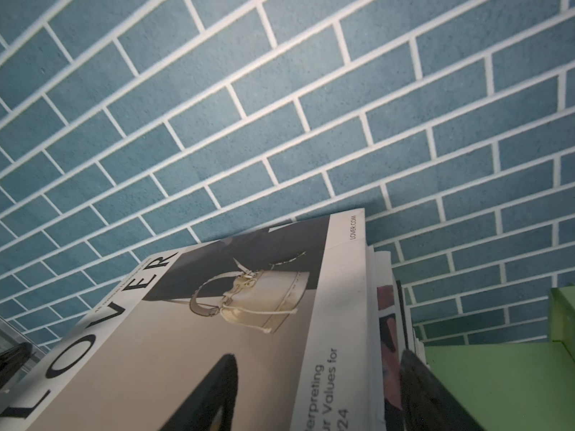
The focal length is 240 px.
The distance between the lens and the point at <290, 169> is 0.318 metres.
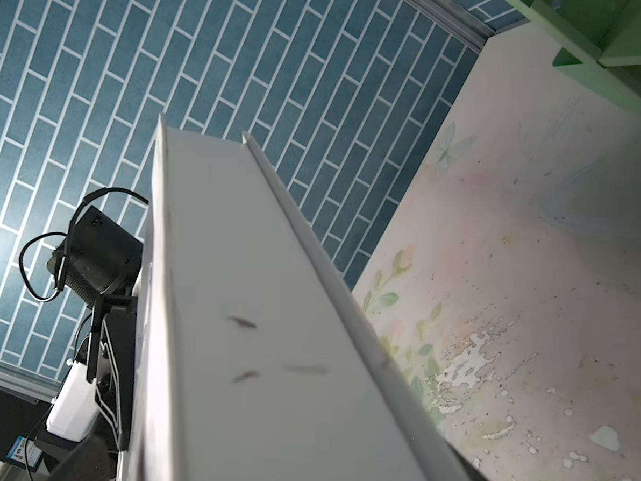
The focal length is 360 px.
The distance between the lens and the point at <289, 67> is 0.718 metres.
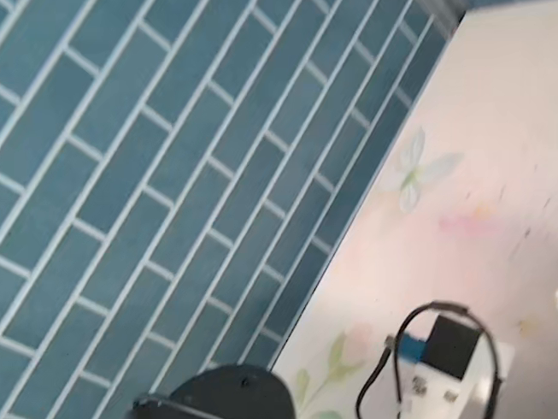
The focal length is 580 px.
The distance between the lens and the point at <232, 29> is 0.662 metres.
